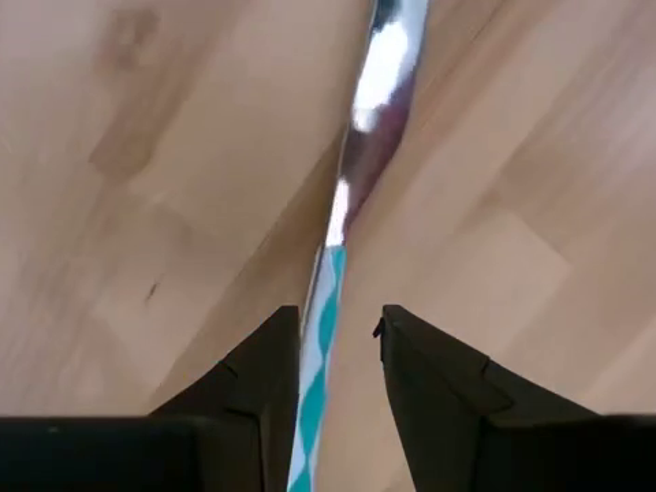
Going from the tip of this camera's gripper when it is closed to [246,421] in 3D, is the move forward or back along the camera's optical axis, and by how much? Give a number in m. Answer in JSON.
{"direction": "back", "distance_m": 0.051}

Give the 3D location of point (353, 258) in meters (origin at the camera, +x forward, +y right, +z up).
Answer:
(0.122, 0.007, -0.004)

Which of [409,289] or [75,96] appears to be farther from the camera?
[409,289]

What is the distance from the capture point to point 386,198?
119mm

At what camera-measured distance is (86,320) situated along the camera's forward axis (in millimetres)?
105

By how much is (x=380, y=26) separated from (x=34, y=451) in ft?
0.34

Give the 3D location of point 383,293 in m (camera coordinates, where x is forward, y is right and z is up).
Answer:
(0.129, 0.016, -0.014)

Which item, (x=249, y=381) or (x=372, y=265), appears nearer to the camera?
(x=249, y=381)

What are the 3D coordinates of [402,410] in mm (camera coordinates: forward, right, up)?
(90, 15, -33)

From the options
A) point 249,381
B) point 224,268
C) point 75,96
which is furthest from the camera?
point 224,268

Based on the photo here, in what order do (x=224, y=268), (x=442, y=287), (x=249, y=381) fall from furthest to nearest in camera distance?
1. (x=442, y=287)
2. (x=224, y=268)
3. (x=249, y=381)

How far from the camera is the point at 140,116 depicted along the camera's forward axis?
0.09m

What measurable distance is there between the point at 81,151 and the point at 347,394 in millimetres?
100

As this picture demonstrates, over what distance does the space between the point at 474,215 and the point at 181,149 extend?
0.08 metres

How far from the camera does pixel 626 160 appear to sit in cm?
13.9

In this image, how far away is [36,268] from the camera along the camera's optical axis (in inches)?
3.84

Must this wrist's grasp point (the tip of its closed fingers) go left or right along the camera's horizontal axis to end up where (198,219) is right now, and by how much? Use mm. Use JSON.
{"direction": "left", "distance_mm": 33}

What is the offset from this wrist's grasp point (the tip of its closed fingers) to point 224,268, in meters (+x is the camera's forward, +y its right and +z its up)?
(0.002, -0.029, 0.014)

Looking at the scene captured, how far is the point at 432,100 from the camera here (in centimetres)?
11.4

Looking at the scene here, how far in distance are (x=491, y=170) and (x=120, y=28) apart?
9.9 cm

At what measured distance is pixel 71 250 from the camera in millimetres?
99

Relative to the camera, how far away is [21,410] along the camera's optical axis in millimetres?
107

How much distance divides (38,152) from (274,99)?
5.3 cm

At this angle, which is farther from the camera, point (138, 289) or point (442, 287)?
point (442, 287)

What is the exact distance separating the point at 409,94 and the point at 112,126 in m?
0.07

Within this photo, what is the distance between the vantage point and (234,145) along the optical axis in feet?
0.34

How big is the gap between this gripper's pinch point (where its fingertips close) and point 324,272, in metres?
0.02
